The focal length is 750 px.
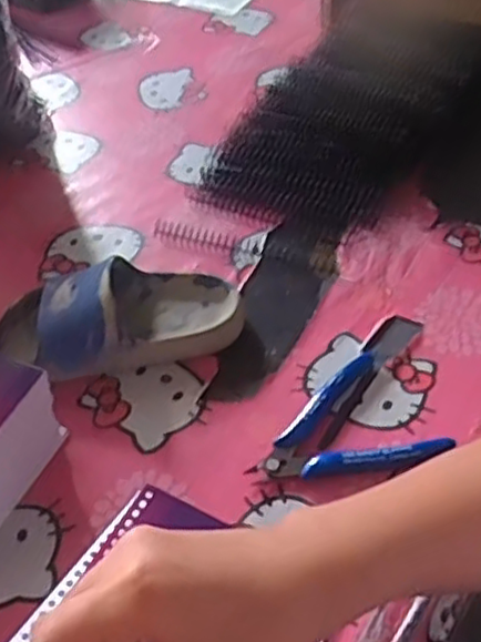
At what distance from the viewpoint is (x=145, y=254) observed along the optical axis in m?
0.628

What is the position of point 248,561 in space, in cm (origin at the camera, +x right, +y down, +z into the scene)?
(0.3, 9.3, 29.3)

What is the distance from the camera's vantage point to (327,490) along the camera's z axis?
46.0 centimetres

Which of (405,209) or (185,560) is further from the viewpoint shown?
(405,209)

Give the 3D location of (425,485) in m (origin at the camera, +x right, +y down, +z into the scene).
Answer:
(0.081, 0.072, 0.338)

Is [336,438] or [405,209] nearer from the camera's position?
[336,438]

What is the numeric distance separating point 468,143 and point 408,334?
0.235 metres

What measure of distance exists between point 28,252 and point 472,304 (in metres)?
0.361

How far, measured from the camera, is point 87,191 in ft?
2.244

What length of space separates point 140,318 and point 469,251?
0.261m

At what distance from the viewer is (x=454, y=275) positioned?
0.582m

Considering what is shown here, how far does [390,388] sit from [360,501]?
0.188m

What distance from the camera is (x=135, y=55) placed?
0.890 m

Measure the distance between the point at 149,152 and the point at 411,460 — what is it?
0.417 meters

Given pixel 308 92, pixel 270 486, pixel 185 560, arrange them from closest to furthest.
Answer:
pixel 185 560 → pixel 270 486 → pixel 308 92

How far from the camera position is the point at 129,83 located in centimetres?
83.7

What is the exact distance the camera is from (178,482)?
1.533 ft

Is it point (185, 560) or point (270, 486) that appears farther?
point (270, 486)

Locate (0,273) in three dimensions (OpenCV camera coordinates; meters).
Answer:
(-0.200, -0.040, 0.617)

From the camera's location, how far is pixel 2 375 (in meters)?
0.457

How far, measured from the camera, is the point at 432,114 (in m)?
0.692

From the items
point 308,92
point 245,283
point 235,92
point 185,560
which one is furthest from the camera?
point 235,92

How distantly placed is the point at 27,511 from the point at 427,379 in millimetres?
273
